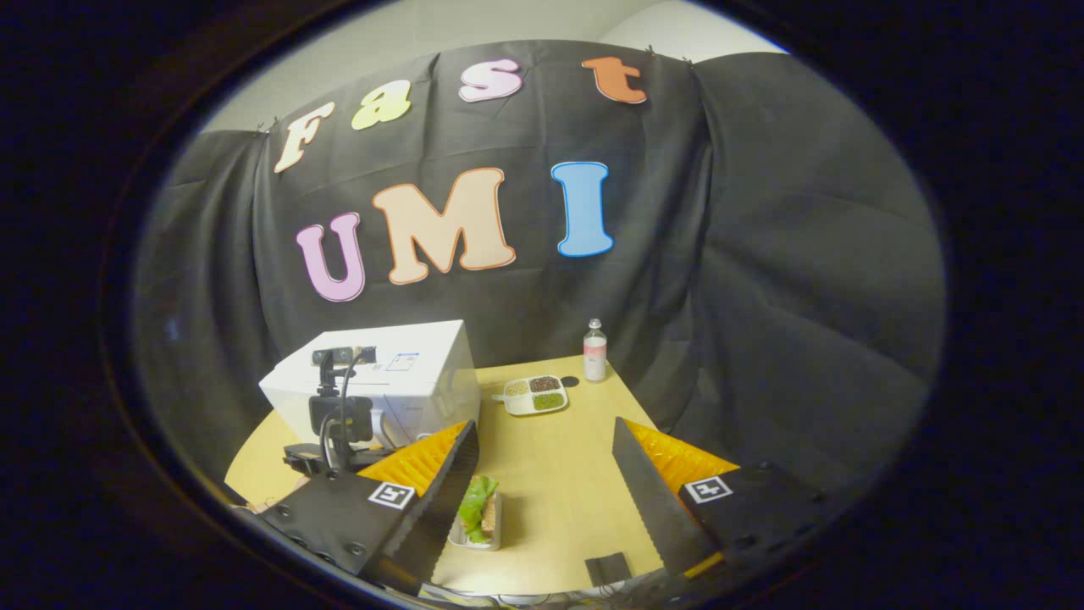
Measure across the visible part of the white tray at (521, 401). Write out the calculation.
True size ≈ 16.6 cm
Edge pixels: (500, 400), (565, 390)
Apparent size = sqrt((565 - 500)^2 + (400 - 390)^2) = 66 px
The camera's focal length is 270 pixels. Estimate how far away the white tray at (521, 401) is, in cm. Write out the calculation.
Depth = focal length * true size / apparent size = 270 * 16.6 / 66 = 67.9 cm
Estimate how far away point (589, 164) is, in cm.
63.1
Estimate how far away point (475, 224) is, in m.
0.661
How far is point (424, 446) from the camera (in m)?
0.105
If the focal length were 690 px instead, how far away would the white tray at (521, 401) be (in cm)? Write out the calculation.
Depth = focal length * true size / apparent size = 690 * 16.6 / 66 = 173.5 cm
